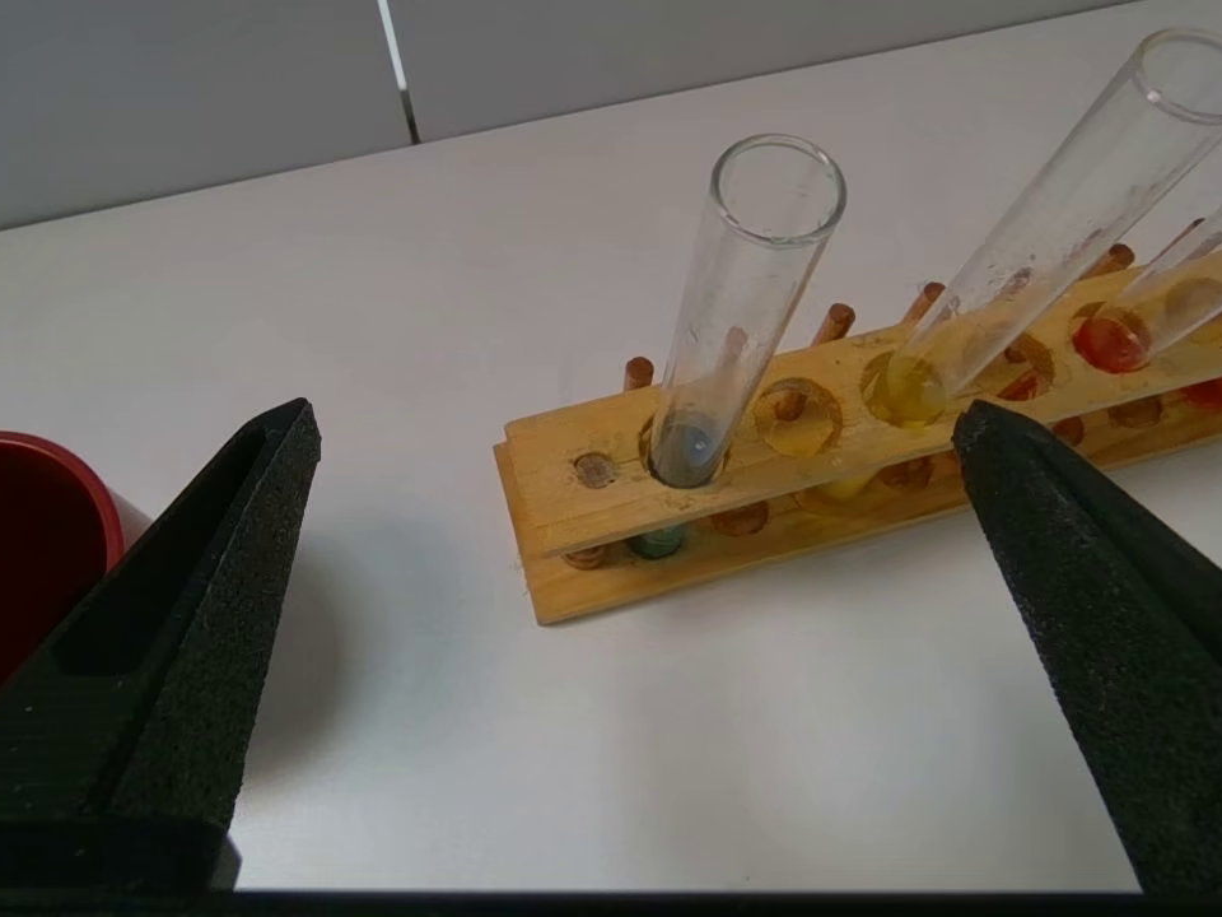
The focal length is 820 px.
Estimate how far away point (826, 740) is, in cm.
26.2
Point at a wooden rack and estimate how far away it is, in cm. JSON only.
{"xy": [586, 498], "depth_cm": 20.5}
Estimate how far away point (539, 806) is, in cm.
25.4
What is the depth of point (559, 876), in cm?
24.6
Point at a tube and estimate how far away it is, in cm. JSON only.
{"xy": [1185, 87], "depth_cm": 12.6}
